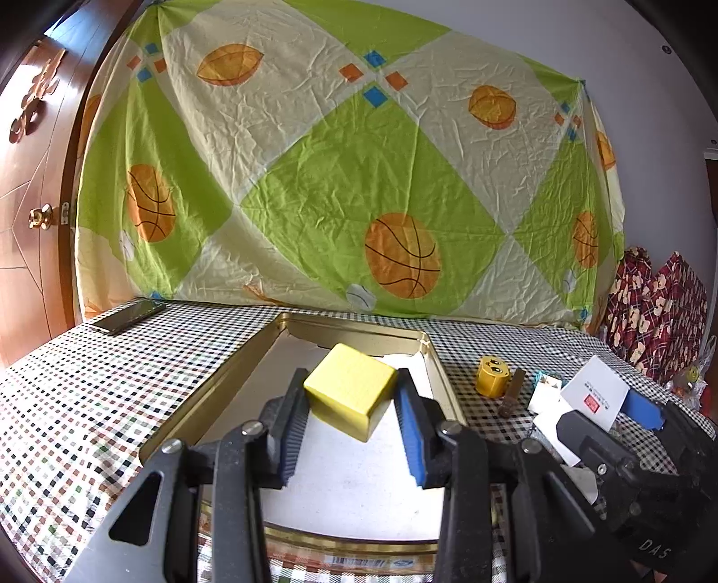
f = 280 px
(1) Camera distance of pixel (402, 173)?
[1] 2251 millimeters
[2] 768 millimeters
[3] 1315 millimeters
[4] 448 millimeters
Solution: 4
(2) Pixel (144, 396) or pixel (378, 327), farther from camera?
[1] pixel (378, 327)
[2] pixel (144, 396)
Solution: 1
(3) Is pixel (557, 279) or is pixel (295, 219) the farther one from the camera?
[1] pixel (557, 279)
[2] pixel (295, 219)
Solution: 1
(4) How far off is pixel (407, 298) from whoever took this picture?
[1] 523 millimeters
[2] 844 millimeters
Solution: 1
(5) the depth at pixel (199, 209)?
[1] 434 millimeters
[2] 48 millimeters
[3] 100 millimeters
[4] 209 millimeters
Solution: 1
